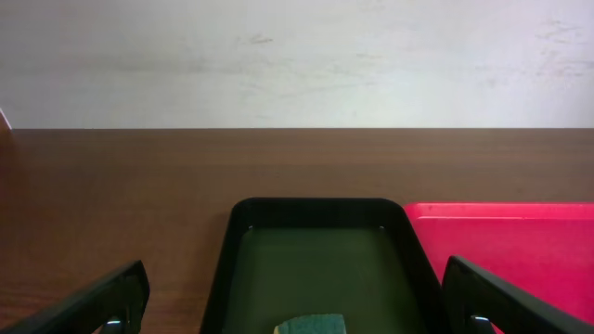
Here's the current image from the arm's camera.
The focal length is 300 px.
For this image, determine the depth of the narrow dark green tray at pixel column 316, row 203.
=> About 345 millimetres.
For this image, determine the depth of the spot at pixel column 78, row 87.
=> About 575 millimetres.
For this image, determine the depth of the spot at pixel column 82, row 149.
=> About 529 millimetres.
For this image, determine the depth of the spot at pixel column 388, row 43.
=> About 549 millimetres.
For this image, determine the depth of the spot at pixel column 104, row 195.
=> About 409 millimetres.
